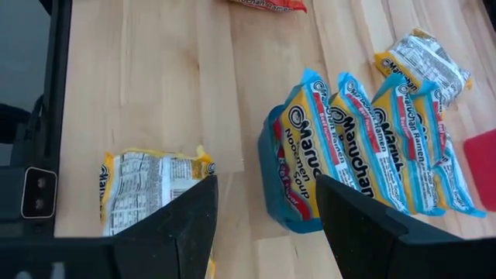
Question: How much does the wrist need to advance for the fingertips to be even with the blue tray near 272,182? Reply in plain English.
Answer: Ignoring sideways offset, the blue tray near 272,182 is ahead of the fingertips along the gripper's pointing direction by 14.2 cm.

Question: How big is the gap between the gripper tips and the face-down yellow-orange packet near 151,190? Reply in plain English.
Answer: The face-down yellow-orange packet near 151,190 is located 15.1 cm from the end effector's fingertips.

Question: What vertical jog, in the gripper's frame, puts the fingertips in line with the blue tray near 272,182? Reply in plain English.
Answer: The TCP, moving up or down in the end effector's frame to center on the blue tray near 272,182, needs to go 8.2 cm down.

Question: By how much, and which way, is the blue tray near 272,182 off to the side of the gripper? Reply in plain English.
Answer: In the left-right direction, the blue tray near 272,182 is displaced from the claw by 1.6 cm to the right.

